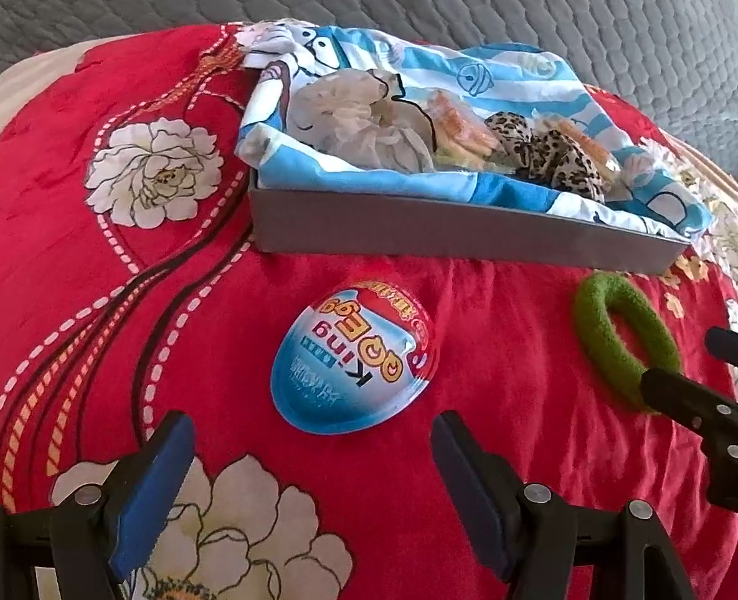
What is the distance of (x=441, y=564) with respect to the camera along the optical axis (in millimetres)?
113

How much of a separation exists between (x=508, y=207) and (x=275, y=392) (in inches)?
5.36

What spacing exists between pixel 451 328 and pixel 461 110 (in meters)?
0.16

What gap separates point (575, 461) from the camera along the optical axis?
0.462 ft

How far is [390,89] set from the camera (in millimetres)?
219

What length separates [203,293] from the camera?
15.8 centimetres

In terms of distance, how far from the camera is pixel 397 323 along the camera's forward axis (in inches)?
5.09

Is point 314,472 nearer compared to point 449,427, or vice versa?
point 449,427

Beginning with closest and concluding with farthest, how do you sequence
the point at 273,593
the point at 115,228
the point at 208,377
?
the point at 273,593, the point at 208,377, the point at 115,228

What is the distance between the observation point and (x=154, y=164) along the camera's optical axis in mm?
194

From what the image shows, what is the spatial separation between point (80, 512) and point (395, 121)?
238mm

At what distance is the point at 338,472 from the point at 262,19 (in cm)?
56.0

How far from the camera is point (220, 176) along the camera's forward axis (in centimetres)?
20.6

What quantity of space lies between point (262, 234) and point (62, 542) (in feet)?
0.49

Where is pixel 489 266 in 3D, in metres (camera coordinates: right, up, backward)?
(0.065, 0.018, -0.200)

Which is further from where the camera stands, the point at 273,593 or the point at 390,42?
the point at 390,42

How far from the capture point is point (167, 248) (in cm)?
16.7

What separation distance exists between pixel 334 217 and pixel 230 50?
0.891ft

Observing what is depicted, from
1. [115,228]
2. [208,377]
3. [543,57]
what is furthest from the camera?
[543,57]

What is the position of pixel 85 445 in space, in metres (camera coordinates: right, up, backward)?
(-0.099, -0.052, -0.102)

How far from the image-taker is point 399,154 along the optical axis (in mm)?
209

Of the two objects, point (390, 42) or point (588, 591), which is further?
point (390, 42)

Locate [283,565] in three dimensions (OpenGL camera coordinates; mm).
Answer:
(-27, -92, -108)
